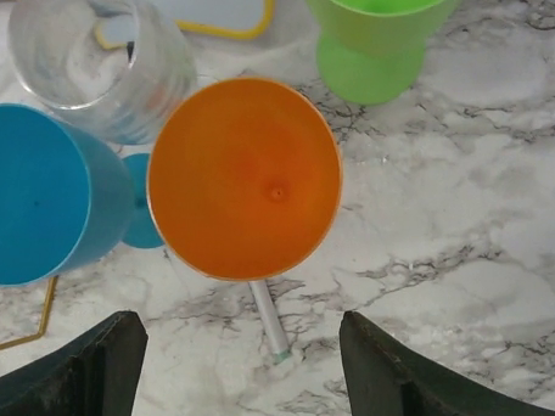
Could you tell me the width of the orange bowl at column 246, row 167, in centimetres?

8.1

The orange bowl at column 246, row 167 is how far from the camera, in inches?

10.8

